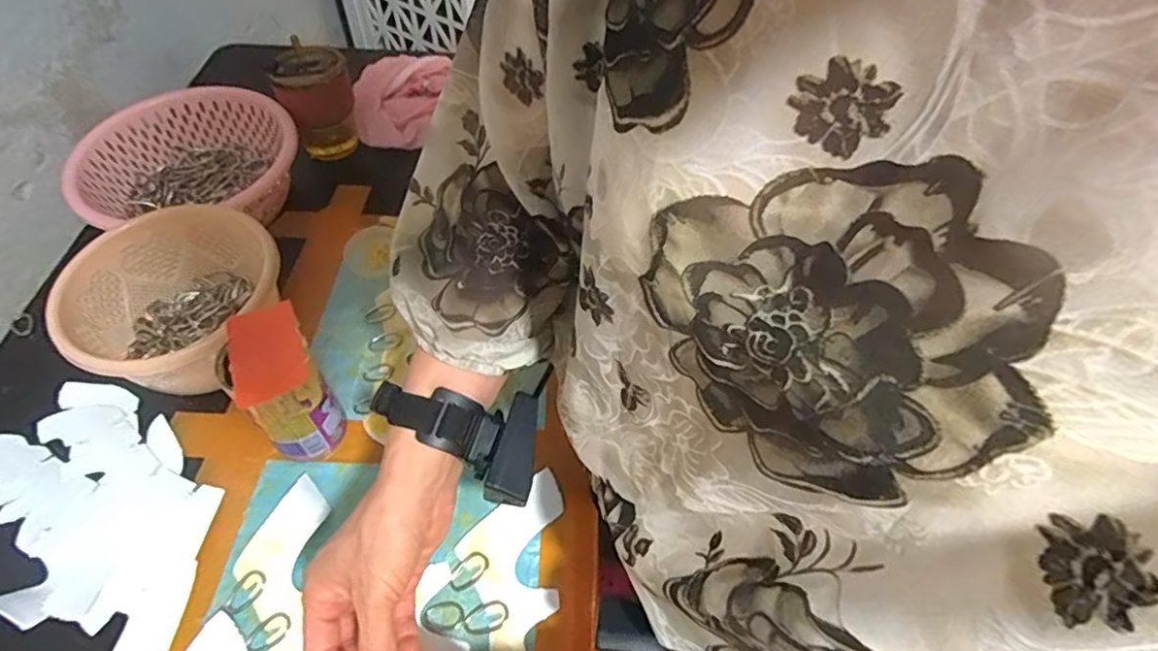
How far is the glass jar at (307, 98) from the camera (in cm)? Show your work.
Edges: (293, 35), (328, 160)
Actual span ≈ 15.5 cm
Span in pixels = √((328 − 293)² + (160 − 35)²) = 130 px
Focal length ≈ 590 px
Depth = focal length × actual span / span in pixels = 590 × 15.5 / 130 = 70.3 cm
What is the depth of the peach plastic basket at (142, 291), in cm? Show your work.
Edges: (47, 300), (278, 300)
Actual span ≈ 20.8 cm
Span in pixels = 278 − 47 = 231 px
Depth = focal length × actual span / span in pixels = 590 × 20.8 / 231 = 53.1 cm
